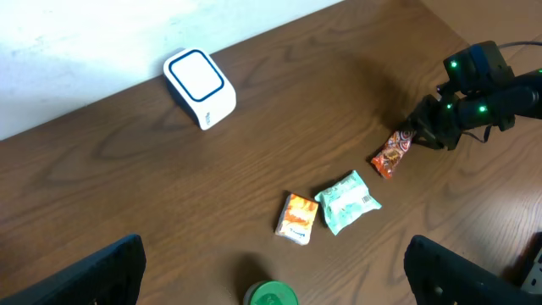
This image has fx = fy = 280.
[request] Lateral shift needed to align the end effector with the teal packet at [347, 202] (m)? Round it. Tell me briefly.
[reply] It comes to 0.14 meters to the right.
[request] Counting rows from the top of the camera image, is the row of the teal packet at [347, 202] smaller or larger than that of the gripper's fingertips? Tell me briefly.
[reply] The row number is smaller for the teal packet at [347, 202].
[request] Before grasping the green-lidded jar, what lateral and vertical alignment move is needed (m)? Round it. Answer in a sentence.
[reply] 0.01 meters to the right and 0.25 meters down should do it.
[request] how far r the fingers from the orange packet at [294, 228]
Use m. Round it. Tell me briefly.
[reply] Approximately 0.37 meters.
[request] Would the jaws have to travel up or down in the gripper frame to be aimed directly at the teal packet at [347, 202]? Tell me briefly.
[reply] Shift down.
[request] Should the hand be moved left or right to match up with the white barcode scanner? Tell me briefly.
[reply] Left!
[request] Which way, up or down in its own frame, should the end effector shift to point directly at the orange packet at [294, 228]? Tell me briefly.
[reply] Shift down.
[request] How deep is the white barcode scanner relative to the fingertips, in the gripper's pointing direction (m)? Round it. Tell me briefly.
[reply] 0.41 meters forward.
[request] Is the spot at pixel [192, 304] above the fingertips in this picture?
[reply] No.
